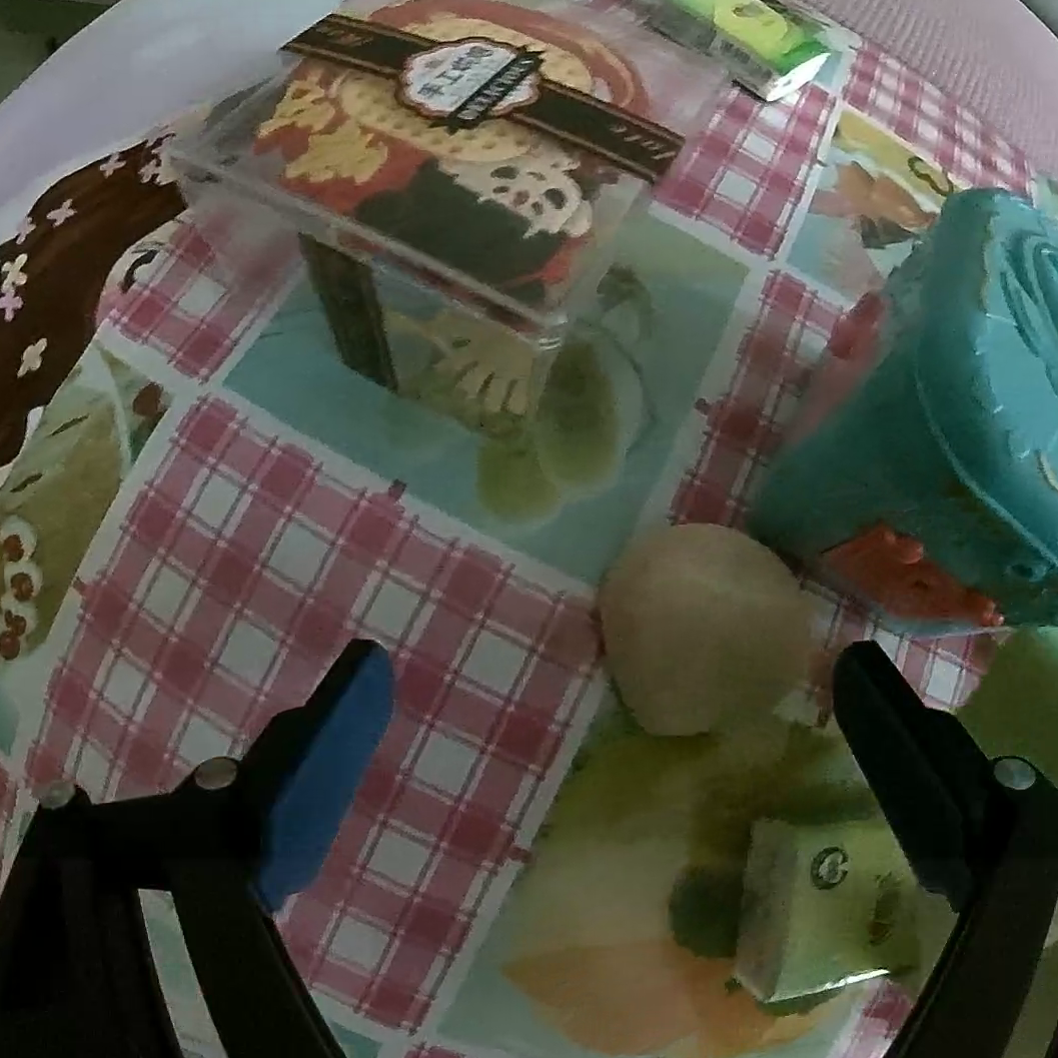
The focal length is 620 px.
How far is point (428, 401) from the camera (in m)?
0.15
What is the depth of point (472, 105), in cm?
10.4
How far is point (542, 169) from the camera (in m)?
0.10
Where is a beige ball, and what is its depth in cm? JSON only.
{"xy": [704, 618], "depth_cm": 13.2}
